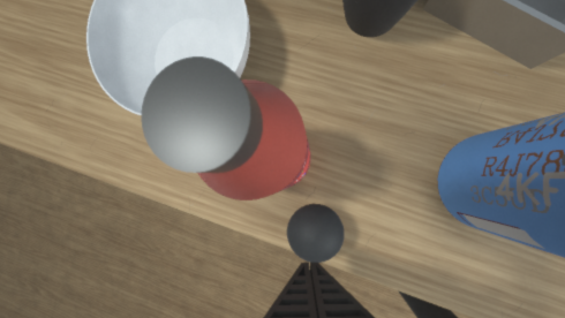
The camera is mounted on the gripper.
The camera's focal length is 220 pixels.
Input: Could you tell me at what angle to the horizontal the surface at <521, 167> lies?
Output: 90 degrees
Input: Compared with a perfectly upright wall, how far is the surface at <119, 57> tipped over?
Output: 32 degrees
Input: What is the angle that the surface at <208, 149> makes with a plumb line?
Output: 90 degrees
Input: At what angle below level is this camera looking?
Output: 80 degrees
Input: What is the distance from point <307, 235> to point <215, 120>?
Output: 11 cm
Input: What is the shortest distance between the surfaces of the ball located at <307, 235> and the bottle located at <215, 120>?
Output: 2 cm
